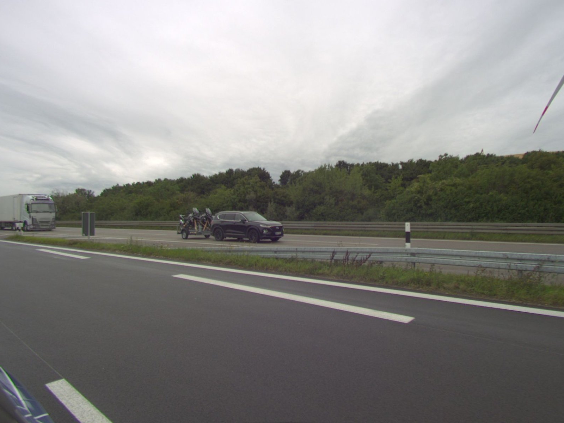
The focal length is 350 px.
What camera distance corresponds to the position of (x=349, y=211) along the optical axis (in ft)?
88.9

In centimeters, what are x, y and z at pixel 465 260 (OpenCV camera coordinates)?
(361, 94, 680)

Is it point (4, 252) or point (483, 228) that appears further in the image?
point (483, 228)

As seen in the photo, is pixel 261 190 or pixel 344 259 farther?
pixel 261 190

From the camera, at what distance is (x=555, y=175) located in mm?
20924

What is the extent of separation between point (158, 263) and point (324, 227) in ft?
50.6

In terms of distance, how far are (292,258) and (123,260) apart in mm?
6496

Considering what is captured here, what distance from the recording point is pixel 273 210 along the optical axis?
3003 centimetres

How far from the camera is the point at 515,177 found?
869 inches

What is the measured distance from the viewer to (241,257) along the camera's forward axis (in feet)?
35.3

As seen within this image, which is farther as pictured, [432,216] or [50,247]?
[432,216]

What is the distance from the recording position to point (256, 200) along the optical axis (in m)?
33.6

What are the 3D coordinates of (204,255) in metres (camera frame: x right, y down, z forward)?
(-2.46, 1.37, 11.31)

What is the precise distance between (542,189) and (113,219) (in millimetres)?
48884

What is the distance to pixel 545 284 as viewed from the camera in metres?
5.89

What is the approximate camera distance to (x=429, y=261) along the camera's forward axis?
7183 millimetres

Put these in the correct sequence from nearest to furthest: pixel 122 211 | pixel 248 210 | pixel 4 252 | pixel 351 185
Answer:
pixel 4 252 → pixel 351 185 → pixel 248 210 → pixel 122 211

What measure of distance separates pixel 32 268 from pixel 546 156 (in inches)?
2425

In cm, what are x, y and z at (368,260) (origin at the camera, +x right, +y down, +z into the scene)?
(203, 112, 821)

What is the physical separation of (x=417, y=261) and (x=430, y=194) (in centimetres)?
1705

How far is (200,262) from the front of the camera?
1121cm

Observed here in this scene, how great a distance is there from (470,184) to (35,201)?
144ft

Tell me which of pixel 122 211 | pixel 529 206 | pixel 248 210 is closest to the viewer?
pixel 529 206
